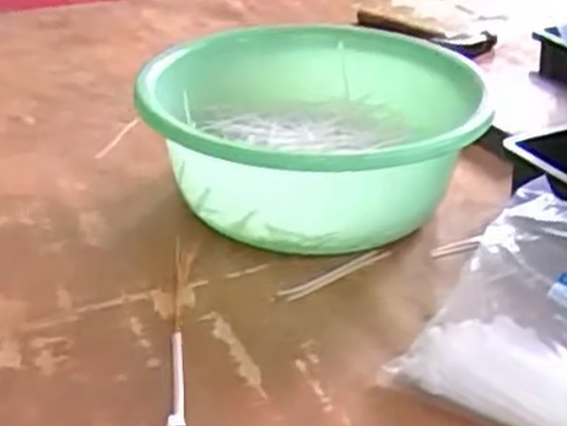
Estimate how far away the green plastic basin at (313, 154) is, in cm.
82.6
